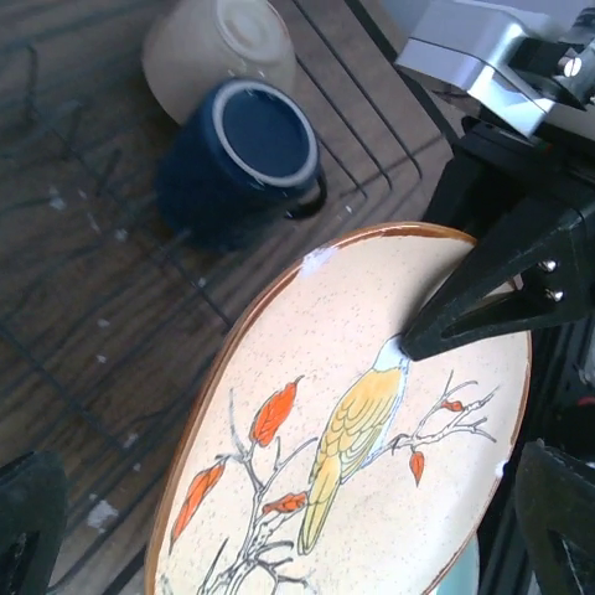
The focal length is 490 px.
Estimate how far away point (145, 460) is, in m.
0.299
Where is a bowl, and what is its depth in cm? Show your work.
Location: (218, 44)
Edge pixels: (144, 73), (288, 32)
Size in pixels = √((288 − 144)² + (73 − 32)²) = 150 px
Physical size ≈ 10.6 cm
Distance from the camera = focal length × physical size / size in pixels = 490 × 10.6 / 150 = 34.6 cm
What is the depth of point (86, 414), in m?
0.287
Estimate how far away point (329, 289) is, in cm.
16.1
